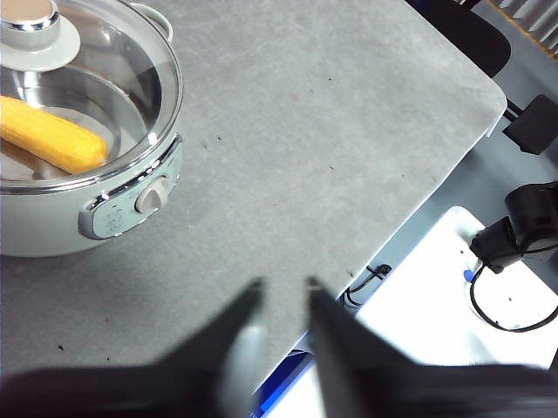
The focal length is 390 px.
1. width of the knob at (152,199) less than 2 in?
Options: Yes | No
Yes
2. Which vertical direction in the image is the lid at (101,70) from the knob? Answer up or down.
Options: down | up
up
3. In camera-relative terms, what left/right, up/down and forward/back movement carries the knob at (152,199) to the position of the corn at (72,148)?
Options: left by 3 in / up by 2 in / back by 0 in | right by 3 in / up by 2 in / back by 0 in | left by 3 in / down by 2 in / back by 0 in | right by 3 in / down by 2 in / back by 0 in
left by 3 in / up by 2 in / back by 0 in
